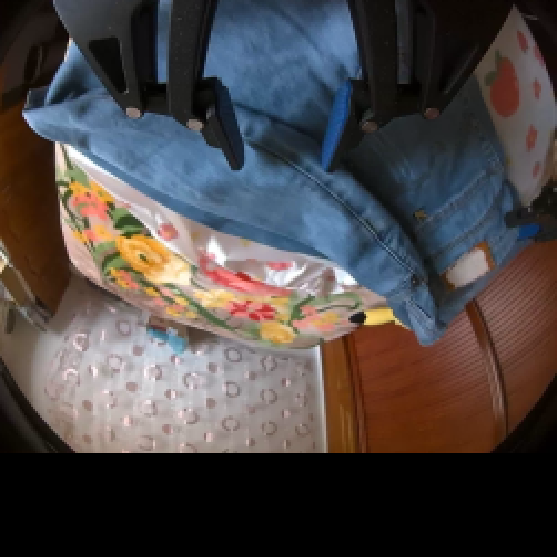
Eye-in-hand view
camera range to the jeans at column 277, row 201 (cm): 14.9
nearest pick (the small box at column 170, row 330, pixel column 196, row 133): pixel column 196, row 133
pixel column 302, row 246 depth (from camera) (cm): 21.1
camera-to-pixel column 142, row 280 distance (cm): 75.2
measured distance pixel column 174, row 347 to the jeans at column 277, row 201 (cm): 172.0
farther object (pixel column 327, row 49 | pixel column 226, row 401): pixel column 226, row 401
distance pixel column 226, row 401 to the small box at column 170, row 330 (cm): 71.6
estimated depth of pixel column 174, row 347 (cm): 128.8
